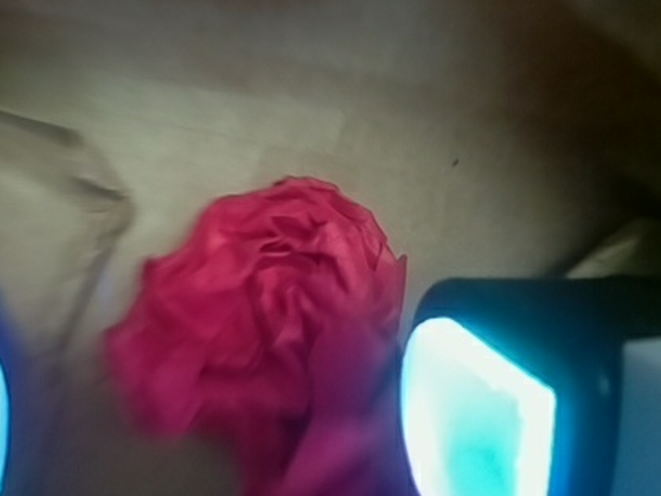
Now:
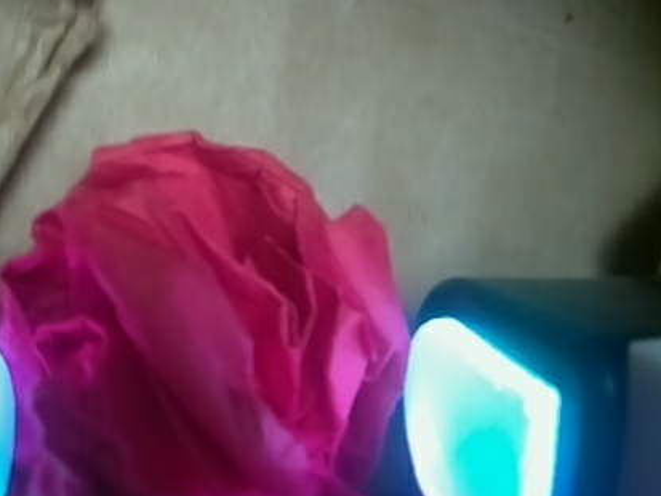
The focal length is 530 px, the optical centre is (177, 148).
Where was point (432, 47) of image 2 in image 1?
[353, 194]
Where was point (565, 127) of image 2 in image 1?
[454, 240]
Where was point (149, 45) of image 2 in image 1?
[163, 214]
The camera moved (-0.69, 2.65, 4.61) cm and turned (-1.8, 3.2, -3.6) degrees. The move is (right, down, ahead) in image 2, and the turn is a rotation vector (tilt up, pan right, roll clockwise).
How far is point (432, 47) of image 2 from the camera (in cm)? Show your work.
Same point in image 1: (353, 194)
Lens distortion: small
Without the rotation = (353, 194) rotated by (1.8, -3.2, 3.6) degrees = (318, 186)
Shift in y = 186 - 47 = 139 px
Pixels from centre = 186 - 148 = 38 px
Depth = (focal length * move down - pixels from centre * move ahead) / shift = (530 * 2.65 - 38 * 4.61) / 139 = (1404.5 - 175.18) / 139 = 1229.32 / 139 = 8.8 cm
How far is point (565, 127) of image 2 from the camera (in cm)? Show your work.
Same point in image 1: (454, 240)
Lens distortion: too large to triangulate
Estimated depth: about 8.8 cm
